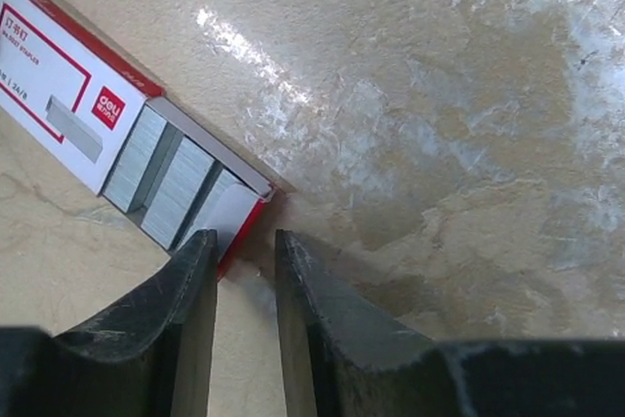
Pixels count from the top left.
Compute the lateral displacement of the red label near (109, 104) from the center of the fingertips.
1.6 inches to the left.

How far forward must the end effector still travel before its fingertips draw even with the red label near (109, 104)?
1.5 inches.

